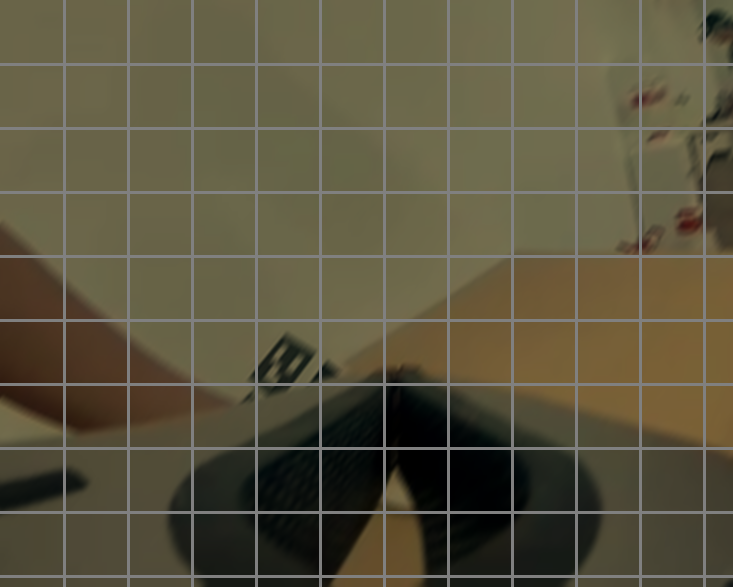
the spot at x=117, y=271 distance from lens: 49.0 centimeters.
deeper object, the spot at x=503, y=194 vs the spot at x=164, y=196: The spot at x=503, y=194.
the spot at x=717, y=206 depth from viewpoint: 216.2 centimeters.
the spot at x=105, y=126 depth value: 44.0 centimeters.
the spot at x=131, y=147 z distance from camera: 46.7 centimeters.
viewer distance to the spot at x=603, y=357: 44.5 centimeters.
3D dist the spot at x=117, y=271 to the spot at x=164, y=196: 13.4 centimeters.
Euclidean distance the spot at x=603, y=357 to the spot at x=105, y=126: 81.1 centimeters.
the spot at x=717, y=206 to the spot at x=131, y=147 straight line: 385.2 centimeters.
